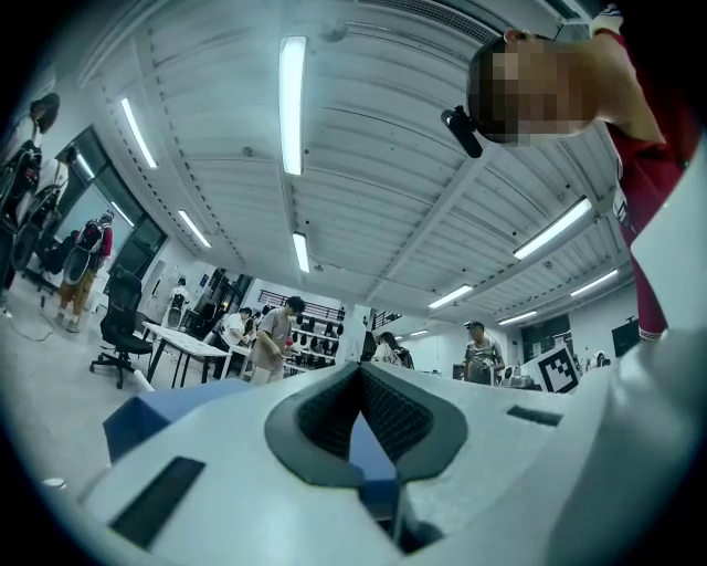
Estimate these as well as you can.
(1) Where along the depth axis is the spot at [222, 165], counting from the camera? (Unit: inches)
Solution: Around 70.7 inches.
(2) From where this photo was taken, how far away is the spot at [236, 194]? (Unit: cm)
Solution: I'd estimate 229.6 centimetres.
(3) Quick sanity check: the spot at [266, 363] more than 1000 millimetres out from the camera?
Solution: yes
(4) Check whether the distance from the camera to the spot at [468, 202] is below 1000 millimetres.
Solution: no
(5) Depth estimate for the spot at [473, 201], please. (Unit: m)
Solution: The spot at [473, 201] sits about 1.744 metres away.
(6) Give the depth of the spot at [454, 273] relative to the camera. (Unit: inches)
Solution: It's about 125.3 inches away.
